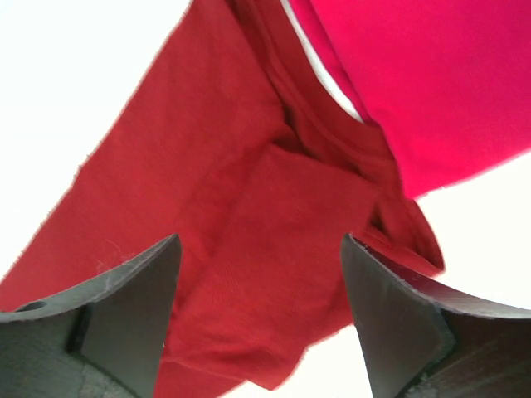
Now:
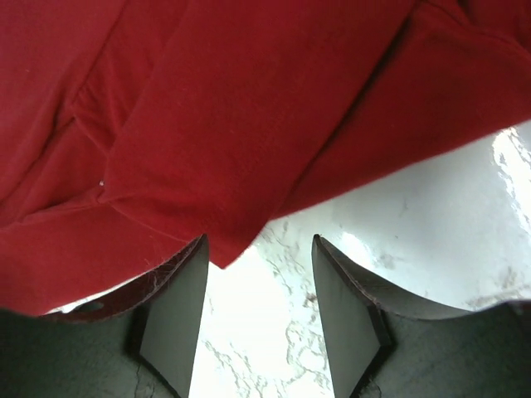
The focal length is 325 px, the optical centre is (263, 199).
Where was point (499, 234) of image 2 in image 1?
hidden
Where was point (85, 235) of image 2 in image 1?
hidden
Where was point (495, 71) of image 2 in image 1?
[409, 252]
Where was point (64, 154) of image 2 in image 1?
hidden
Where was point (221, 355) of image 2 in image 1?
out of view
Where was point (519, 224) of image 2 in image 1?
hidden
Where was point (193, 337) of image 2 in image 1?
on the gripper
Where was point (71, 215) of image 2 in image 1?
hidden
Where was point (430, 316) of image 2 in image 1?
on the gripper
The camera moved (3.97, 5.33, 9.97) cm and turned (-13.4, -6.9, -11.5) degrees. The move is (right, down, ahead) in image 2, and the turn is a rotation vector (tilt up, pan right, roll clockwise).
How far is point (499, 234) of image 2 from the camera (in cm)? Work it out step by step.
Same point in image 1: hidden, so can't triangulate
Estimated depth ≈ 13.1 cm
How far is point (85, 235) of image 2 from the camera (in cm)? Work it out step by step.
Same point in image 1: hidden, so can't triangulate
Estimated depth ≈ 26.7 cm
